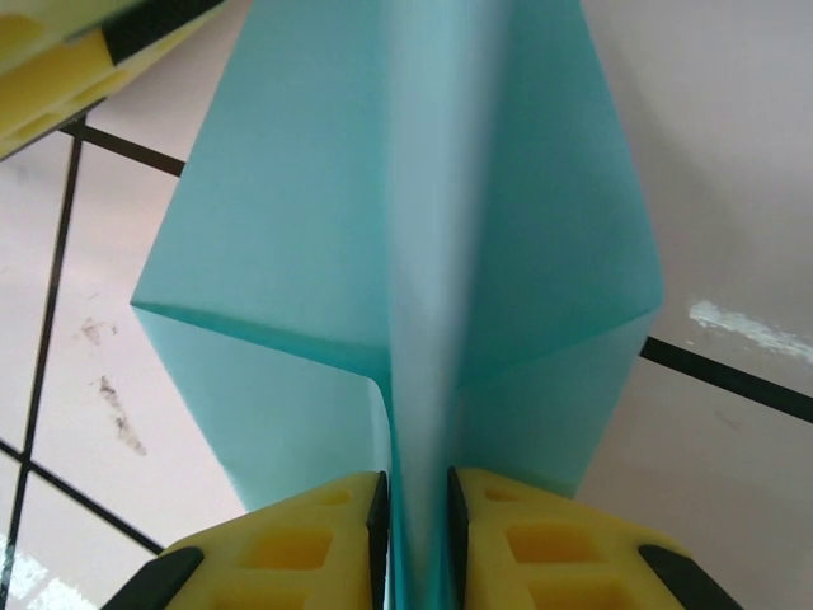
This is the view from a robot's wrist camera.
Q: Gripper needs to face the paper seen at (381, 216). What's the shift across and up/down? Round it.
A: Left by 1 cm; up by 4 cm.
